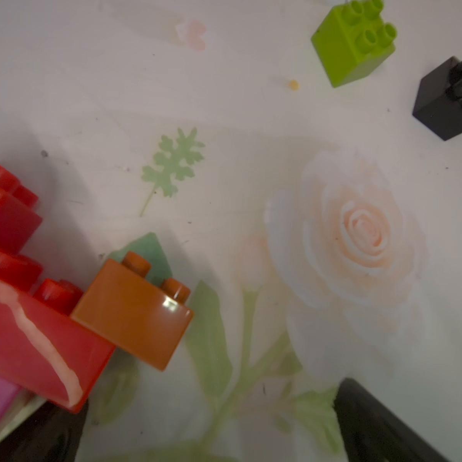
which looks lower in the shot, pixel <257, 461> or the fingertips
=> Pixel <257, 461>.
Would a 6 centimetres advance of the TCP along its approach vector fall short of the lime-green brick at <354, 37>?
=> Yes.
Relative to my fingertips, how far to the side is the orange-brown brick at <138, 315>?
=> 2.3 centimetres left.
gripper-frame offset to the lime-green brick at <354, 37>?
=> 7.6 centimetres right, 11.7 centimetres up, 10.9 centimetres forward.
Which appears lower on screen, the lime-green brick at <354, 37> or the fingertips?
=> The fingertips.
